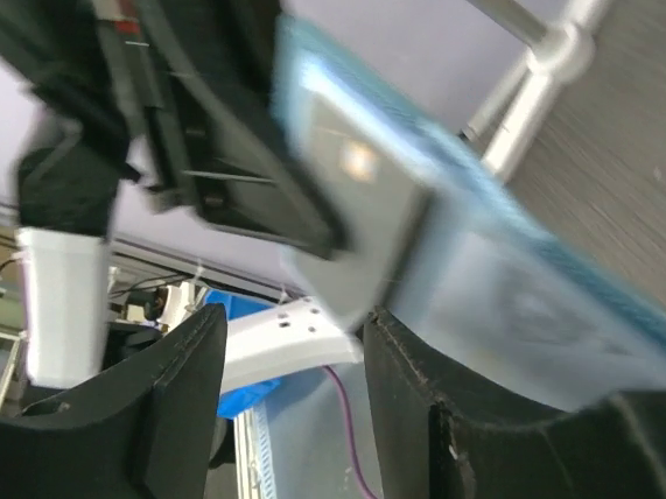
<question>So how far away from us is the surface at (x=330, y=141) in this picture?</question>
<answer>15.1 cm.</answer>
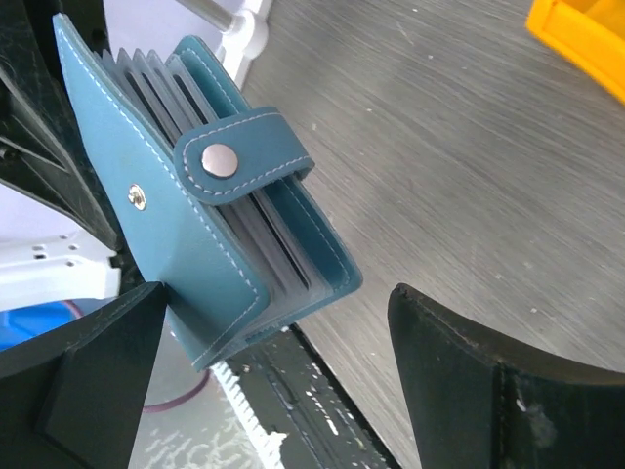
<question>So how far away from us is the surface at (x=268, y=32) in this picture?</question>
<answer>53.9 cm.</answer>
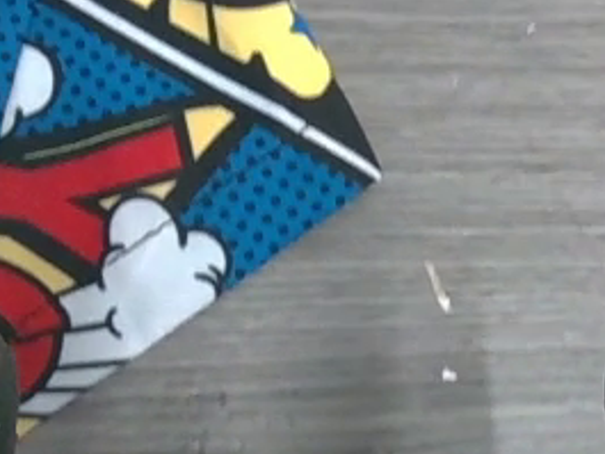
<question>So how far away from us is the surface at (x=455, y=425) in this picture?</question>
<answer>18.9 cm.</answer>
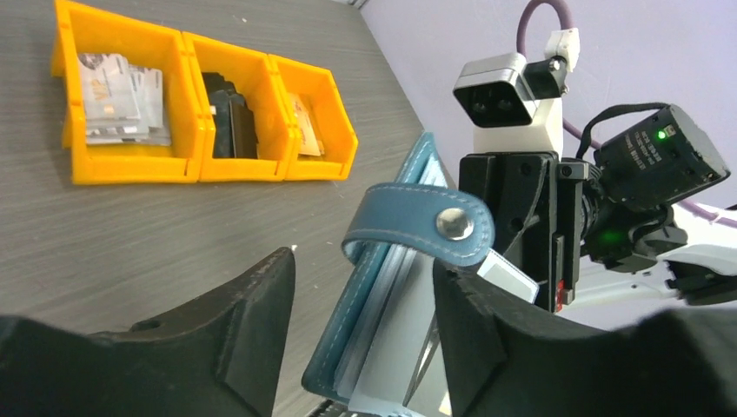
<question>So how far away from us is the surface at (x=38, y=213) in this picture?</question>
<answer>34.8 cm.</answer>
